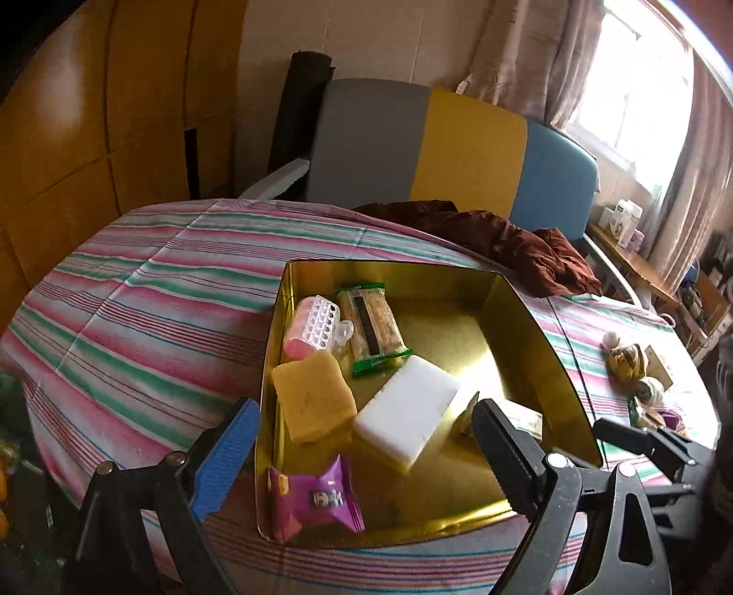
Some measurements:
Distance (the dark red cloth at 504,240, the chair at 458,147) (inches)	23
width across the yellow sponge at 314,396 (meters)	0.05
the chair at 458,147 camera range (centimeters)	80
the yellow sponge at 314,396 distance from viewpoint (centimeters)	20
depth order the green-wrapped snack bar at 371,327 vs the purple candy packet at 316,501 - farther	green-wrapped snack bar
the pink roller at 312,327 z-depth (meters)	0.26
